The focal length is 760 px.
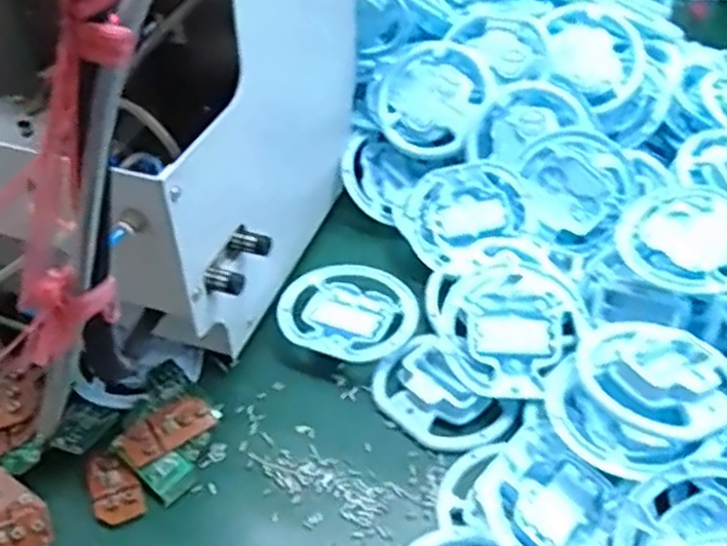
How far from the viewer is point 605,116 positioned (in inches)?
26.25

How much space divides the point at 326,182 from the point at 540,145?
0.193 metres

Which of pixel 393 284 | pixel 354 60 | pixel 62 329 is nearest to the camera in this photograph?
pixel 62 329

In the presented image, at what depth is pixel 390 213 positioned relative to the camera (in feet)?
2.219

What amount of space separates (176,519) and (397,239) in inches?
11.96

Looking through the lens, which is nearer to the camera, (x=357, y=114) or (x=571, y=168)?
(x=571, y=168)

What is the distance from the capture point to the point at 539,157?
0.631 metres

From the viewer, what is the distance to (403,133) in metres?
0.681

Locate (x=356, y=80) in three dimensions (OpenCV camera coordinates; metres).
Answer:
(-0.006, -0.179, 0.703)

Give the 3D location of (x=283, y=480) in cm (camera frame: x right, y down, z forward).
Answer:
(-5.2, 13.7, 49.8)

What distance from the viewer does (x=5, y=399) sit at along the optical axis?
502 millimetres

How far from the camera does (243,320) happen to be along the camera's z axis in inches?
21.73

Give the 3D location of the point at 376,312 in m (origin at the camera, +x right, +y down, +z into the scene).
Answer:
(0.010, 0.031, 0.597)

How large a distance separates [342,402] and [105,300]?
0.843 ft

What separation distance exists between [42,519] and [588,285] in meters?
0.412

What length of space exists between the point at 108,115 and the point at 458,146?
43.4cm

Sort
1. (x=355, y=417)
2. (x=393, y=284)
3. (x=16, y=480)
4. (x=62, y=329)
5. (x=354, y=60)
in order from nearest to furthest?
(x=62, y=329)
(x=16, y=480)
(x=355, y=417)
(x=393, y=284)
(x=354, y=60)

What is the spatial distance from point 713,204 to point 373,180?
11.44 inches

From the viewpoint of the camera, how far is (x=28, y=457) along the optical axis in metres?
0.491

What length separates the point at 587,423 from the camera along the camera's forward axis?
477 millimetres

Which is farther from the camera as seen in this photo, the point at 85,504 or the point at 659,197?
the point at 659,197

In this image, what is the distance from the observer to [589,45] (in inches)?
26.31
